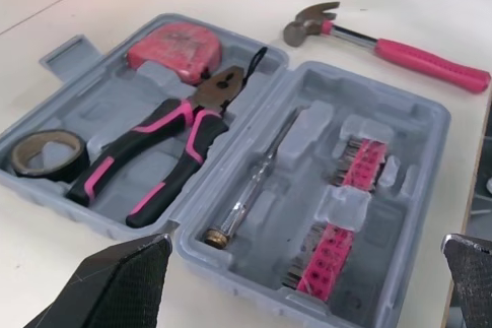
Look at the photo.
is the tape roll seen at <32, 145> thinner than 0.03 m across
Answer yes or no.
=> no
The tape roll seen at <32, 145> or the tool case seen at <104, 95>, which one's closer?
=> The tape roll, it seems.
